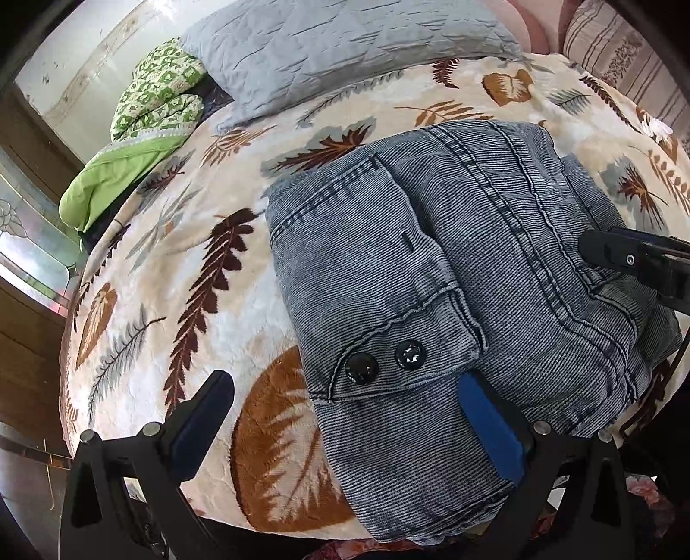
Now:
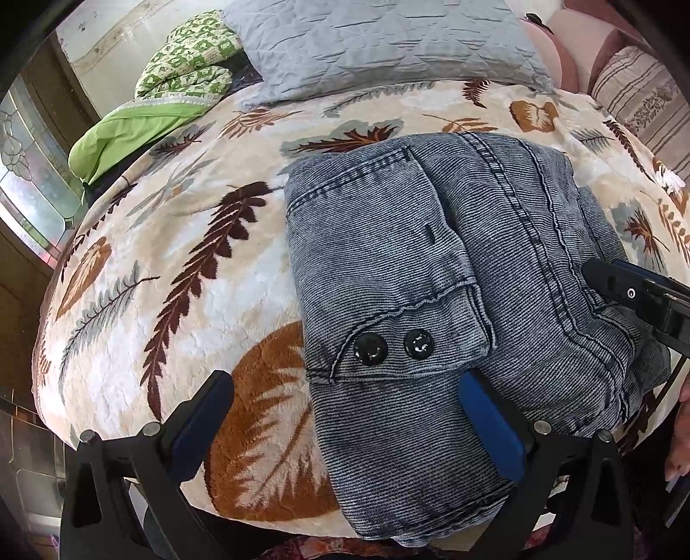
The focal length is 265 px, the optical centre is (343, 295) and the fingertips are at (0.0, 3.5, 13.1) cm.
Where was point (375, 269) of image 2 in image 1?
[358, 286]
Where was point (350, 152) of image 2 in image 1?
[321, 169]
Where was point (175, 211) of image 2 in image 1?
[170, 250]
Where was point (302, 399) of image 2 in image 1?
[312, 418]
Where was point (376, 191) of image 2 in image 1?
[350, 206]
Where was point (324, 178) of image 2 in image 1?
[299, 202]
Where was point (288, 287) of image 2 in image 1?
[285, 312]
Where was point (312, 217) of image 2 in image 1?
[293, 244]
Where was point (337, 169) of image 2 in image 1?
[310, 191]
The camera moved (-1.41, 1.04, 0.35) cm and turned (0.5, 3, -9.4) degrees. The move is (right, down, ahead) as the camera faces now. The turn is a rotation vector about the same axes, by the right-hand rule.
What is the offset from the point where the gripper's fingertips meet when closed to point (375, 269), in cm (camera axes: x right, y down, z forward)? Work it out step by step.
Same point in image 1: (358, 286)
Lens distortion: small
Without the rotation = (358, 286) rotated by (-0.5, -3, 9.4) degrees = (345, 290)
Disparity in x = 345 − 375 = -30 px
Pixels from centre = 345 − 343 = 2 px
Depth = (focal length × move right − pixels from centre × move ahead) / disparity = (265 × (-1.41) − 2 × 0.35) / (-30) = (-373.65 − 0.7) / (-30) = -374.35 / (-30) = 12.5 cm
Right of the camera = (x − centre x) × depth / focal length = (375 − 343) × 12.5 / 265 = 1.5 cm
Down from the camera = (y − centre y) × depth / focal length = (269 − 295) × 12.5 / 265 = -1.2 cm
From the fingertips = (right, down, depth) − fingertips = (1.5, -1.2, 12.5) − (0.0, 3.5, 13.1) = (1.5, -4.7, -0.6) cm
If I closed now, would that point be between the fingertips? no
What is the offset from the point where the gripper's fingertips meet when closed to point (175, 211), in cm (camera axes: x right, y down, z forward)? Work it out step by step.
Same point in image 1: (170, 250)
Lens distortion: too large to triangulate
Depth ≈ 23.6 cm
Right of the camera ≈ -18.3 cm
Down from the camera ≈ -9.2 cm
From the fingertips = (right, down, depth) − fingertips = (-18.3, -9.2, 23.6) − (0.0, 3.5, 13.1) = (-18.3, -12.7, 10.5) cm
If I closed now, would that point be between the fingertips? no
